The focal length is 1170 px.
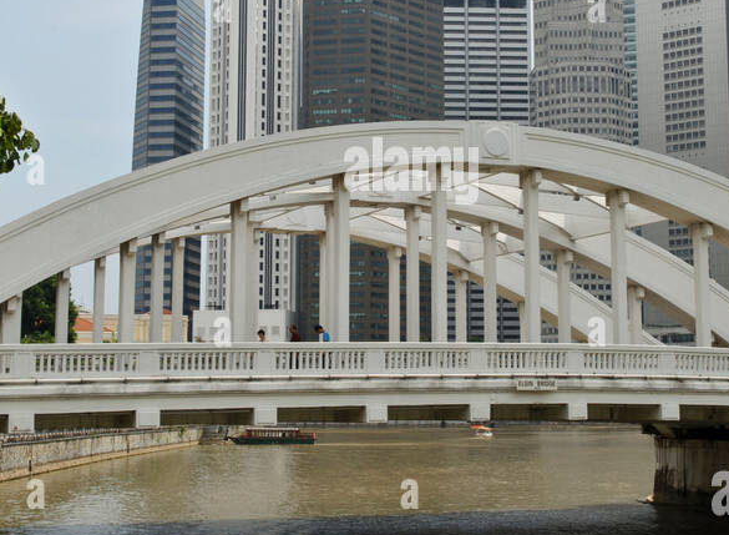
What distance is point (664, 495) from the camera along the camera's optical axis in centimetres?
3338

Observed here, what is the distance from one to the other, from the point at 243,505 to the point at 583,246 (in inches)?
484

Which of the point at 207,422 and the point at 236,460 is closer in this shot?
the point at 207,422

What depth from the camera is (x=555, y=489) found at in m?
39.8

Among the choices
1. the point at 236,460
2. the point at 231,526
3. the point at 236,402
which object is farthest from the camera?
the point at 236,460

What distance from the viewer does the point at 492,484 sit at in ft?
138

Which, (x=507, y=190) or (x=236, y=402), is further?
(x=507, y=190)

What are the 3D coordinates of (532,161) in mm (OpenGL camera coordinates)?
(3717, 2339, -25715)

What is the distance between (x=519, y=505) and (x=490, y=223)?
8714mm

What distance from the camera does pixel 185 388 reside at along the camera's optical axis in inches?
765

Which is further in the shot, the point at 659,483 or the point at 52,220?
the point at 659,483

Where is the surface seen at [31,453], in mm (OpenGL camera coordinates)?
(-12927, -7210, -46566)

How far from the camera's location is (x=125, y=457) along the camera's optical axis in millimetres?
59648

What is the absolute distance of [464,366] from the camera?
21.3 meters

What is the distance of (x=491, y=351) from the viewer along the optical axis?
21.4 m

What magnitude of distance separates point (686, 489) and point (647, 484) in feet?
30.4

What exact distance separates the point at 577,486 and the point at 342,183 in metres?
20.4

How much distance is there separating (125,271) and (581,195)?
43.0 ft

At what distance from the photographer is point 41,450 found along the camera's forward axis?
4769 centimetres

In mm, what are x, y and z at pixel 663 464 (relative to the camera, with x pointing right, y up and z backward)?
(8677, -5700, -33914)

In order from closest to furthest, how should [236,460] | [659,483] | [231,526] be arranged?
[231,526] → [659,483] → [236,460]

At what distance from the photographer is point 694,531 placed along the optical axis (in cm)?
2738

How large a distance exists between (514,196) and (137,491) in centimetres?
1739
